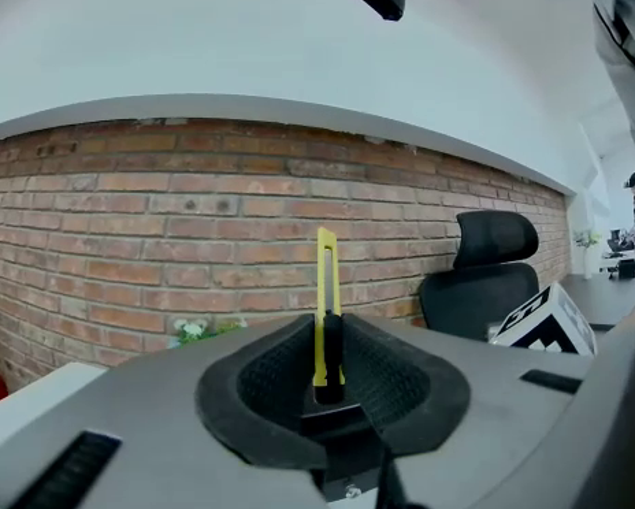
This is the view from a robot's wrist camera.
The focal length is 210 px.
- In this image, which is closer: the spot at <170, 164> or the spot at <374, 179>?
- the spot at <170, 164>
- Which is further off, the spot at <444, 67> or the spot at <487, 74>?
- the spot at <487, 74>
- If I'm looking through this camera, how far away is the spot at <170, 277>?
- 18.9 inches
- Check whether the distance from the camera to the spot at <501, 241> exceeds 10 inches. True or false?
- true
